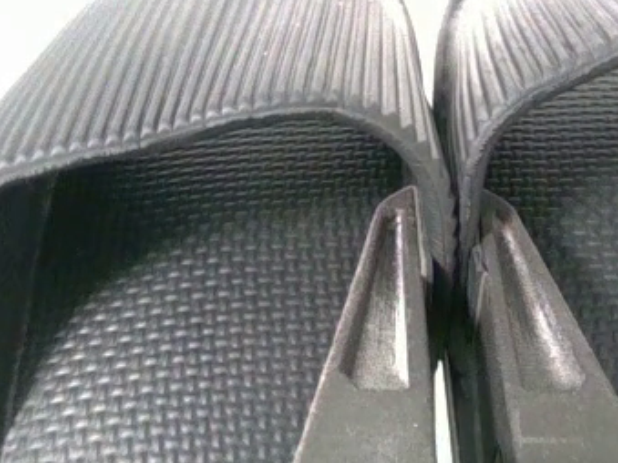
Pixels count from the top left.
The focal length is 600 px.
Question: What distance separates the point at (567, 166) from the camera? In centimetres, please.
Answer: 15.8 cm

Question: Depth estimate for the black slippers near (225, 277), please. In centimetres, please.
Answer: 16.7 cm

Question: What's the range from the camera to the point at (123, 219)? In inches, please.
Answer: 7.1 in

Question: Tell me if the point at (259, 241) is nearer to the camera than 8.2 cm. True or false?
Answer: False

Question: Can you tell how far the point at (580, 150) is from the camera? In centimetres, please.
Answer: 15.7 cm

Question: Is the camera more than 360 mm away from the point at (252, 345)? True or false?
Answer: False

